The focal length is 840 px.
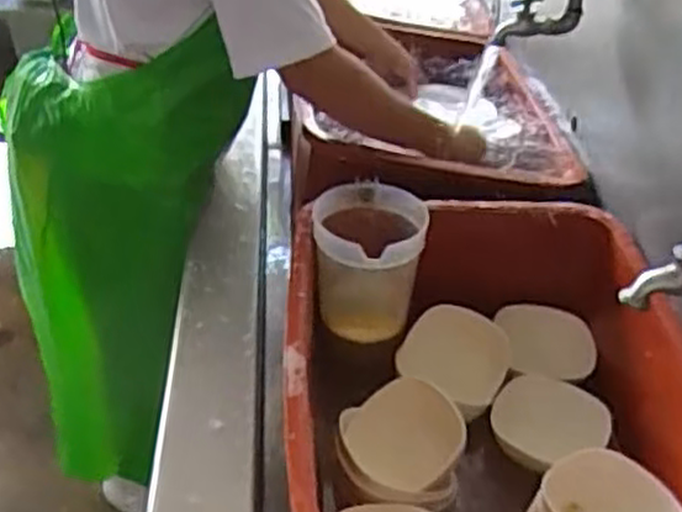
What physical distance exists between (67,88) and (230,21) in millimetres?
298

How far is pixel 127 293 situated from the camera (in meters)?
1.465

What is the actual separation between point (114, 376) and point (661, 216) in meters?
0.979

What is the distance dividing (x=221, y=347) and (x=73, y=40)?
0.575 metres

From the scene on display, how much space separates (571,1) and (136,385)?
39.29 inches

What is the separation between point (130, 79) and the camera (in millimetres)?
1187

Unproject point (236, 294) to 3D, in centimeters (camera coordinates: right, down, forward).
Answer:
(-14.2, 5.0, 113.7)

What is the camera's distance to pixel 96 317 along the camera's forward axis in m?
1.504

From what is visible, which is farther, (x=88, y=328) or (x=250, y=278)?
(x=88, y=328)

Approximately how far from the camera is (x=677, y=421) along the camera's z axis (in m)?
0.968

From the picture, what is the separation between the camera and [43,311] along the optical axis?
154.8cm

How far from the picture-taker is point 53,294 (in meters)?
1.512

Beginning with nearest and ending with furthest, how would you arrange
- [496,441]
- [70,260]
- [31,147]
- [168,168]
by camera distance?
[496,441]
[168,168]
[31,147]
[70,260]

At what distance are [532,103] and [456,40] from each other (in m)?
0.228

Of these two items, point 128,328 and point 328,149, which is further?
point 128,328

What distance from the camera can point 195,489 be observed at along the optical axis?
886mm

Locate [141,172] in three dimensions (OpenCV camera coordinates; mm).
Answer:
(-291, -123, 1208)

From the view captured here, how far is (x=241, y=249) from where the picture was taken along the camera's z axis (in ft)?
3.995

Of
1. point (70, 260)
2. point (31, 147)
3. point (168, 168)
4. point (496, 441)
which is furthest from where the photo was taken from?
point (70, 260)

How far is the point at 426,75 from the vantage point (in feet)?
5.295

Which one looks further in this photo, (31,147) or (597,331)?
(31,147)

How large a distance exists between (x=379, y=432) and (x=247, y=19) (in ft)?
1.788

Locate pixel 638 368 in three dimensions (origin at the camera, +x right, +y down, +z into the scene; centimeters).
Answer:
(35.2, 13.1, 103.6)
